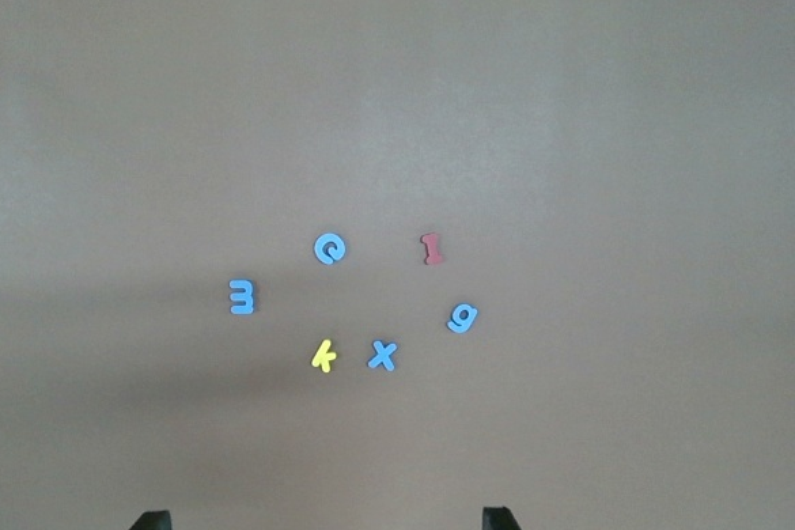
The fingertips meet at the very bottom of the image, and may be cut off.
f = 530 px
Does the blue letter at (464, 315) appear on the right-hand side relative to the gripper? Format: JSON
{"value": true}
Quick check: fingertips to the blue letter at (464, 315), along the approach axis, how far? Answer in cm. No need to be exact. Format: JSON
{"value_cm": 42}
